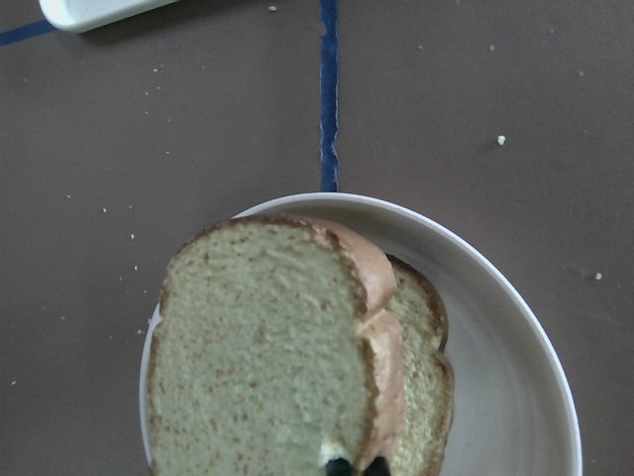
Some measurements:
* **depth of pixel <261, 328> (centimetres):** 15.1
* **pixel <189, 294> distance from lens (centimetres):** 16.8
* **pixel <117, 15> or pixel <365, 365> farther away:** pixel <117, 15>
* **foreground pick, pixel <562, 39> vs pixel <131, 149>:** pixel <562, 39>
